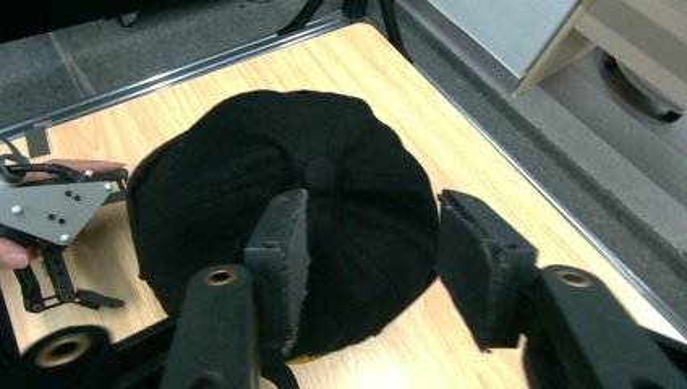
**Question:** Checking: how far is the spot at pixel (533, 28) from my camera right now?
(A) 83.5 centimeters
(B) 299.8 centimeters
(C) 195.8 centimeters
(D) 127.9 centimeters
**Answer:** D

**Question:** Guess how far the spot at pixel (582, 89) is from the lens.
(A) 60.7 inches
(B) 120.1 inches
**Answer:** A

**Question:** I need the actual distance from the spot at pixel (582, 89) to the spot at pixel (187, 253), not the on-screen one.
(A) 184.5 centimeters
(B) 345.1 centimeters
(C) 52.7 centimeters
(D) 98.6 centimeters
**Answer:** A

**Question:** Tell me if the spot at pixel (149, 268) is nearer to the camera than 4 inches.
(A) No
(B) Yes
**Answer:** A

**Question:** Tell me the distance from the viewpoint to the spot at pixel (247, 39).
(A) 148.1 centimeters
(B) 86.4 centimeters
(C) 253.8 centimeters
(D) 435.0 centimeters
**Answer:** A

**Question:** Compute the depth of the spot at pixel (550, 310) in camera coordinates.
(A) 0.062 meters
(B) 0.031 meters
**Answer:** A

